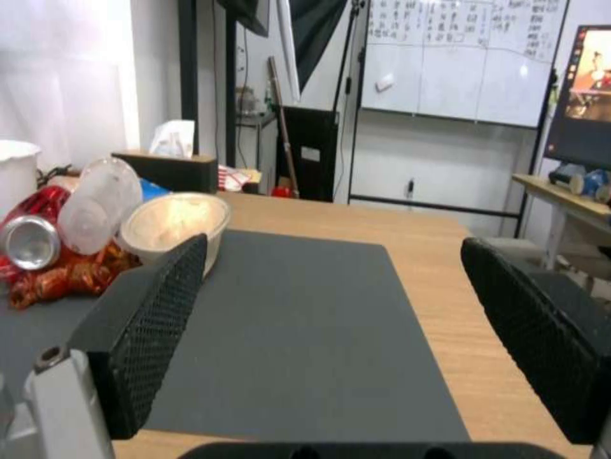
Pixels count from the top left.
- depth from camera for the spot at pixel [344, 108]
[meters] Reply in plain English.
- In camera coordinates, the spot at pixel [344, 108] has a depth of 2.82 meters.
- The spot at pixel [331, 315] and the spot at pixel [486, 365]: distance? [meters] Reply in plain English.
- The 3D distance between the spot at pixel [331, 315] and the spot at pixel [486, 365] comes to 0.20 meters.
- Is the spot at pixel [530, 183] less than 0.59 meters out from the lens?
- Nope.
- I'd like to know the distance between the spot at pixel [503, 34] and the spot at pixel [530, 183]. [meters] Reply in plain English.
- The distance of the spot at pixel [503, 34] from the spot at pixel [530, 183] is about 1.50 meters.
